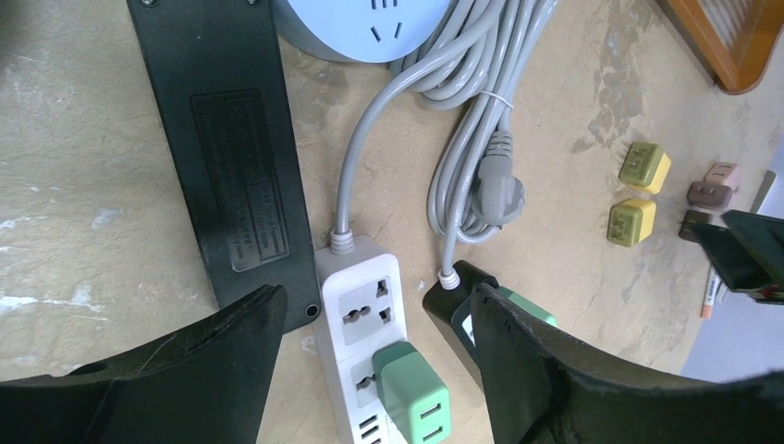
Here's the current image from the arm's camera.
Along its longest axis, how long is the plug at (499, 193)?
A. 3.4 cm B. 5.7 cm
B
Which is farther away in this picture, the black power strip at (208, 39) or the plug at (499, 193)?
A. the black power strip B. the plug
B
